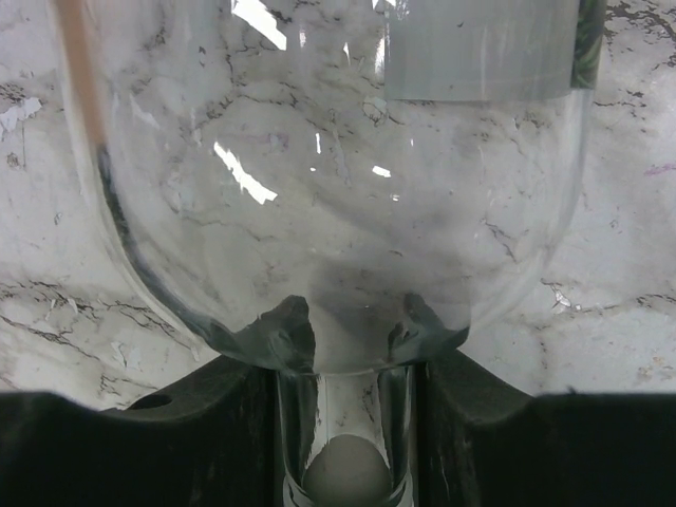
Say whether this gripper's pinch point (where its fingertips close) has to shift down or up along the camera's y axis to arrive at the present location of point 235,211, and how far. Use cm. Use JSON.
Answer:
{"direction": "up", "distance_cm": 3.4}

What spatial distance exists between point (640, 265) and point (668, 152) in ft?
0.105

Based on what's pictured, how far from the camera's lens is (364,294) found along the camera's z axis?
0.147m

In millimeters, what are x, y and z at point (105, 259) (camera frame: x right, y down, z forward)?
(-87, 2, 178)

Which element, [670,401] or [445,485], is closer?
[670,401]

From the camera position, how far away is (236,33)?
0.136 m

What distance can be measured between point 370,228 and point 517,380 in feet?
0.229

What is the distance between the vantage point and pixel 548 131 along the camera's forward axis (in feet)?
0.399

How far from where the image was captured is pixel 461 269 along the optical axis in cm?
14.0

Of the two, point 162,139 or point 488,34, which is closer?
point 488,34

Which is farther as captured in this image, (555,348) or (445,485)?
(555,348)

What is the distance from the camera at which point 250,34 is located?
0.444 feet

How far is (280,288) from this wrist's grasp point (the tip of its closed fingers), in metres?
0.026

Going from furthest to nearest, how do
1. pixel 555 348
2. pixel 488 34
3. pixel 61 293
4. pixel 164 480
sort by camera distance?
pixel 61 293 > pixel 555 348 > pixel 488 34 > pixel 164 480

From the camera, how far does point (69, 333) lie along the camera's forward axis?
19.4 centimetres

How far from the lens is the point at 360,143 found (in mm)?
134

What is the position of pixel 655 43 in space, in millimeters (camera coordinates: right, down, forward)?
(80, -53, 110)

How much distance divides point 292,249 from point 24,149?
4.25 inches

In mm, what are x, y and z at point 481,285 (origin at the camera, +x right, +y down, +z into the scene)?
(45, 10, 140)

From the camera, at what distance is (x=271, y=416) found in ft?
0.332

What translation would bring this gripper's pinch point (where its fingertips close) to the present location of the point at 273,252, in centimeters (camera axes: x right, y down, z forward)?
(-2.6, -2.0, 0.4)

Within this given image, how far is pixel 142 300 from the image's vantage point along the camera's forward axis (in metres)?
0.179

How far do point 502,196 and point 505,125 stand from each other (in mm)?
20

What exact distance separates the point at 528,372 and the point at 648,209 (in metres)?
0.061

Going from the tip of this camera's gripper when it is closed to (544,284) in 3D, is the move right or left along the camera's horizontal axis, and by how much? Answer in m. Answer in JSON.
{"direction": "right", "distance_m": 0.058}

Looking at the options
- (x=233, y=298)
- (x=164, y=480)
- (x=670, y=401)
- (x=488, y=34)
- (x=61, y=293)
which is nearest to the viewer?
(x=670, y=401)

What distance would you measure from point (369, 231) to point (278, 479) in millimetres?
72
